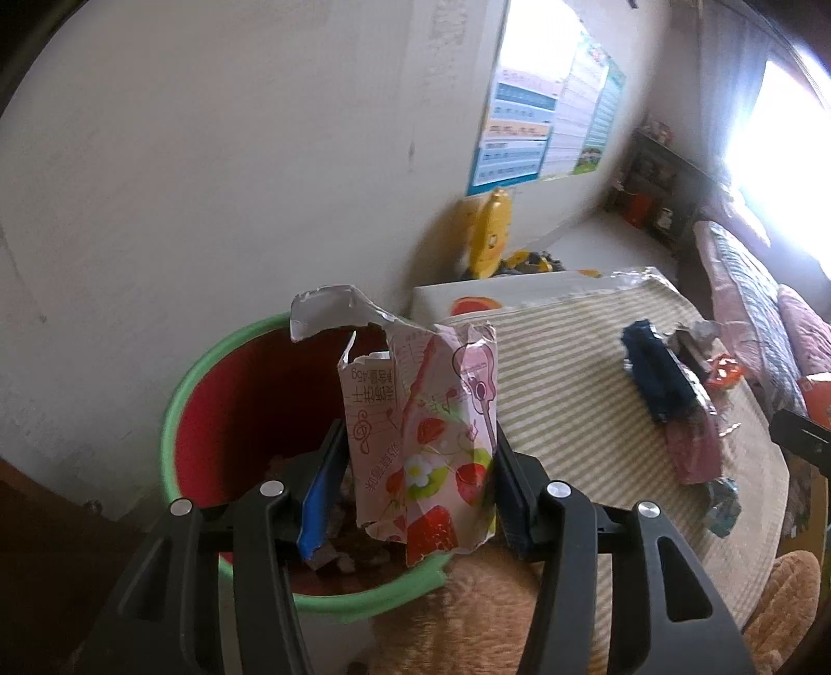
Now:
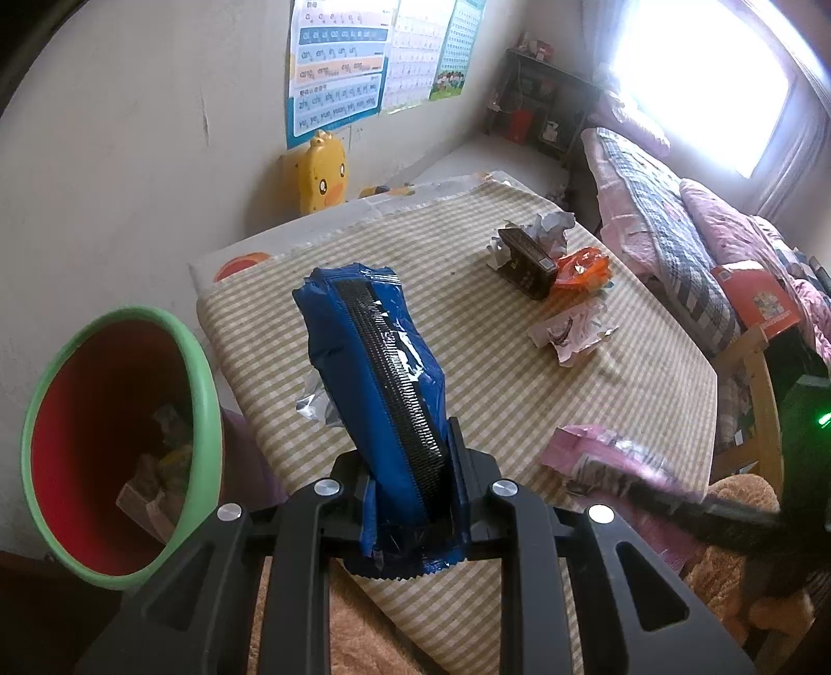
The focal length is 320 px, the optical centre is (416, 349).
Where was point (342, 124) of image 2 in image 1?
[510, 183]
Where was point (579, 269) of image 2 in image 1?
[722, 373]
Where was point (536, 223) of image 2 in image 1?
[695, 328]
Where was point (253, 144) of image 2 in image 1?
[443, 183]
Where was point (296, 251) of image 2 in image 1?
[524, 308]
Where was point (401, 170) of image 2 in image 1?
[540, 237]
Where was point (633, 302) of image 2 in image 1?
[743, 404]
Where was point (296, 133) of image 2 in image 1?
[476, 182]
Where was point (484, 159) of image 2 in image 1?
[605, 237]
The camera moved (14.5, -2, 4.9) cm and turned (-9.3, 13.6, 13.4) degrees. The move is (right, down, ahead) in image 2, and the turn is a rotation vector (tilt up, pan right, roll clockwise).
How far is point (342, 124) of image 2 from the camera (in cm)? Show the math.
Match in image 1: (510, 183)
Lens distortion: too large to triangulate
Estimated depth ≈ 65.6 cm
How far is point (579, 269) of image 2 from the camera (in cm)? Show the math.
Match in image 1: (722, 373)
Lens distortion: too large to triangulate
Estimated depth ≈ 30.5 cm
